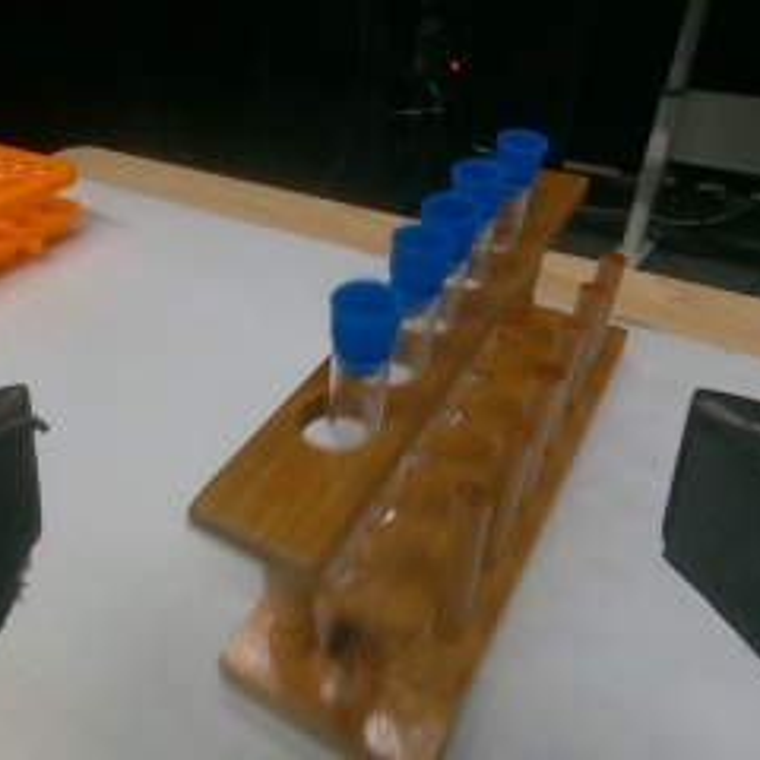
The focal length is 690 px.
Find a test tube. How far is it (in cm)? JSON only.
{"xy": [419, 258], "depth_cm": 17.2}
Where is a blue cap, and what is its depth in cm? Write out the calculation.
Position in the image: (362, 302)
Edge pixels: (365, 280), (365, 375)
Apparent size = 375 - 280 = 95 px
Physical size ≈ 2.2 cm
Distance from the camera = focal length · physical size / apparent size = 690 · 2.2 / 95 = 16.0 cm
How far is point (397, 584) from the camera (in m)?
0.224
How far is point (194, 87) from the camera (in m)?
1.558
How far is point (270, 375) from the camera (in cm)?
34.1
